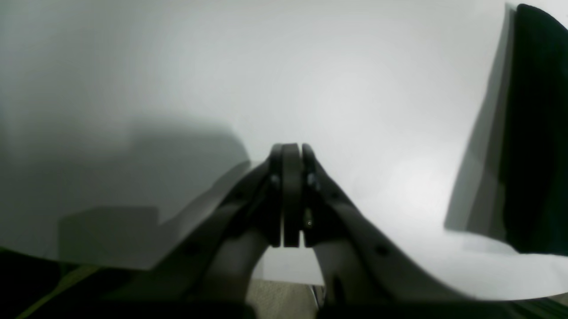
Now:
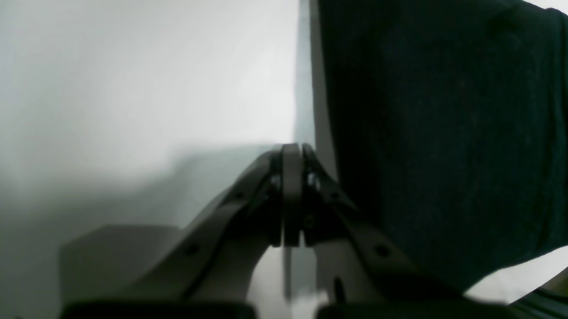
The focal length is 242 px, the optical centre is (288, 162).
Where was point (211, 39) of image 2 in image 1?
[436, 42]
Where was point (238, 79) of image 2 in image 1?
[447, 71]
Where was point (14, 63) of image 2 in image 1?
[327, 32]
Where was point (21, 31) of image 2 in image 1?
[335, 14]
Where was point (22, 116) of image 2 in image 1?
[323, 63]
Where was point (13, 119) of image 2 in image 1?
[318, 64]
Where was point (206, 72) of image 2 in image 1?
[429, 62]
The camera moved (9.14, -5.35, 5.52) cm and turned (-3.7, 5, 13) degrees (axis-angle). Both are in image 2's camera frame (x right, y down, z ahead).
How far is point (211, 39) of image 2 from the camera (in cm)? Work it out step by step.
In image 1: (436, 42)
Lens distortion: small
With the camera's turn undone = (436, 42) rotated by (3.7, -5, -13) degrees = (382, 0)
Parallax in x = 382 - 211 = 171 px
Pixels from centre = 382 - 288 = 94 px
Depth = (focal length · move right - pixels from centre · move ahead) / parallax = (242 · 9.14 - 94 · 5.52) / 171 = (2211.88 - 518.88) / 171 = 1693 / 171 = 9.9 cm
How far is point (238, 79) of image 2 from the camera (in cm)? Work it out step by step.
In image 1: (447, 71)
Lens distortion: small
With the camera's turn undone = (447, 71) rotated by (3.7, -5, -13) degrees = (397, 27)
Parallax in x = 397 - 238 = 159 px
Pixels from centre = 397 - 288 = 109 px
Depth = (focal length · move right - pixels from centre · move ahead) / parallax = (242 · 9.14 - 109 · 5.52) / 159 = (2211.88 - 601.68) / 159 = 1610.2 / 159 = 10.1 cm
